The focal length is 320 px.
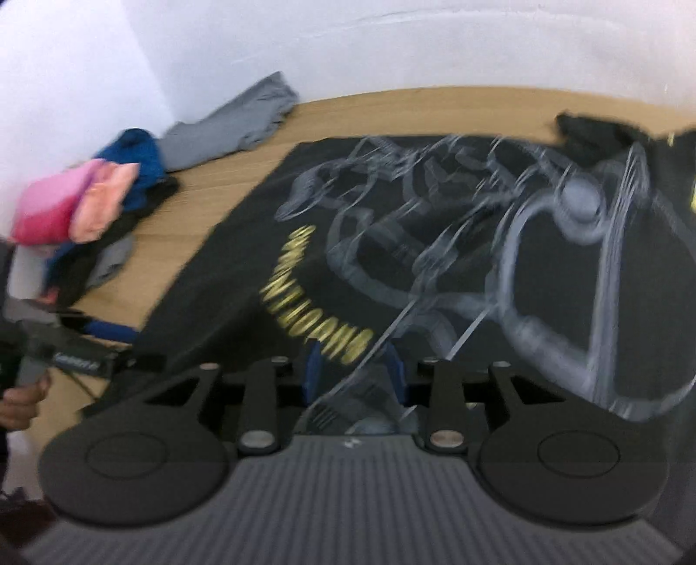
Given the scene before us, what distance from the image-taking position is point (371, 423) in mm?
156

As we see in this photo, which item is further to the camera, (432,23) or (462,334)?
(432,23)

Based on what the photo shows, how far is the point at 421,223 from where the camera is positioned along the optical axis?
0.252 meters

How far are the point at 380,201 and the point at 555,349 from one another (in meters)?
0.199

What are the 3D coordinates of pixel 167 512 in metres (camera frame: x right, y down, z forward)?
(-0.031, 0.036, 0.038)

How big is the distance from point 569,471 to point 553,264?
0.592 ft

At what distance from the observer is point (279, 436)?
6.1 cm

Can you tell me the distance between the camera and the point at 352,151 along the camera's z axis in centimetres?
38.3

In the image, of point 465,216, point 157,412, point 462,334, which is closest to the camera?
point 157,412

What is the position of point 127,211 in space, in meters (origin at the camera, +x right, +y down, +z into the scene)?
(-0.418, -0.153, 0.475)

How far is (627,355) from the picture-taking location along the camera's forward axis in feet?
0.435

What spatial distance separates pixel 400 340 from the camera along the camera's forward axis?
184 millimetres

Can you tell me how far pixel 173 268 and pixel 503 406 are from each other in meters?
0.346

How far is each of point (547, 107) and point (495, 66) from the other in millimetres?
142

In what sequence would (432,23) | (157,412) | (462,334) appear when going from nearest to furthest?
(157,412) < (462,334) < (432,23)

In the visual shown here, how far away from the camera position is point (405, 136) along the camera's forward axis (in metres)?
0.372

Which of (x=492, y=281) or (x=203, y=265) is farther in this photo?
(x=203, y=265)

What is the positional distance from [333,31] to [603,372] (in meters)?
0.693

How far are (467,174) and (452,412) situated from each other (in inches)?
10.70

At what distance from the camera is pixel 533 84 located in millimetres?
439

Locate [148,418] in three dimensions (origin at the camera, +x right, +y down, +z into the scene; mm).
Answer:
(-48, 29, 60)

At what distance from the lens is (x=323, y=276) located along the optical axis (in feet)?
0.783
